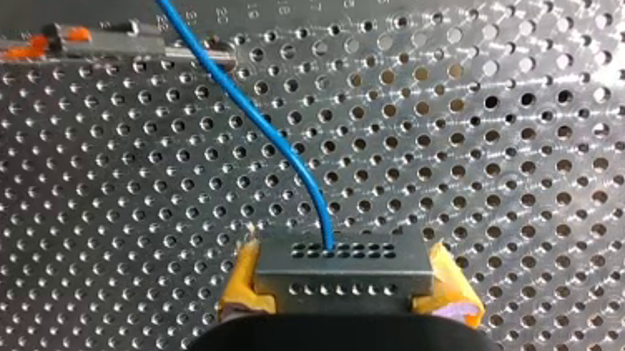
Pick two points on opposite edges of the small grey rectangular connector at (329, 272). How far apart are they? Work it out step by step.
Physical span ~ 4.3 cm
Edges: (256, 272), (431, 272)
Apparent span = 431 - 256 = 175 px
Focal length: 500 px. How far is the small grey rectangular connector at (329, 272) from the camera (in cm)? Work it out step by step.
Distance = focal length * physical span / apparent span = 500 * 4.3 / 175 = 12.3 cm
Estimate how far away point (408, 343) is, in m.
0.084
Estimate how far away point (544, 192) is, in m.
0.303
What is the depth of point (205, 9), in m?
0.312
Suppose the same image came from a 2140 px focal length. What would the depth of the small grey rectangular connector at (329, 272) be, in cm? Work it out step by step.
Distance = focal length * physical span / apparent span = 2140 * 4.3 / 175 = 52.6 cm
